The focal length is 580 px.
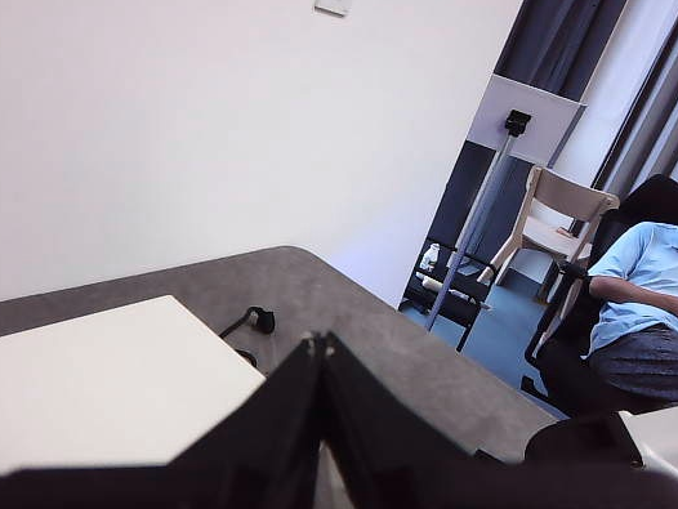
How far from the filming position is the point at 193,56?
82.8cm

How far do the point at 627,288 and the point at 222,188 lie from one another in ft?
5.043

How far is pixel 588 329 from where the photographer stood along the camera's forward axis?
2068mm

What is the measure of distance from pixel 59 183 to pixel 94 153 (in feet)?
0.196

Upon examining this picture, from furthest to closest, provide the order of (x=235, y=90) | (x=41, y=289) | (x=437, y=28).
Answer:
(x=437, y=28), (x=235, y=90), (x=41, y=289)

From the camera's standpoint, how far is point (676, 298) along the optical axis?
1.902 meters

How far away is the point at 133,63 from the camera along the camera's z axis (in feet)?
2.496

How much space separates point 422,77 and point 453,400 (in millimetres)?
740

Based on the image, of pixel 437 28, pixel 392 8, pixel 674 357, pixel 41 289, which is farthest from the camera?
pixel 674 357

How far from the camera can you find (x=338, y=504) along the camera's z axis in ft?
0.354

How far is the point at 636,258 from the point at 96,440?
2102 millimetres

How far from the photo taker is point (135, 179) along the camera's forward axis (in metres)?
0.856

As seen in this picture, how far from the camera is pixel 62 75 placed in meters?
0.695

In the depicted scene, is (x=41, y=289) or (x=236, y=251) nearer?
(x=41, y=289)

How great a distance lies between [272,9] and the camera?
898 mm

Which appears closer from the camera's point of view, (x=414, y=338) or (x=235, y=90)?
(x=235, y=90)

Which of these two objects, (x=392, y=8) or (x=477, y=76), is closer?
(x=392, y=8)

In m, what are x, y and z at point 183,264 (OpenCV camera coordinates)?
(-0.273, 0.018, 1.021)

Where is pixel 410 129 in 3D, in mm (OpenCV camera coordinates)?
(170, -297, 1385)

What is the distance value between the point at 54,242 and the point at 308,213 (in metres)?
0.550

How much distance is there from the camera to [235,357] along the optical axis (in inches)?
19.61

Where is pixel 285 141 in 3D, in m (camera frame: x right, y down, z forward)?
(-0.099, -0.210, 1.070)

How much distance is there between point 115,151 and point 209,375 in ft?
1.528
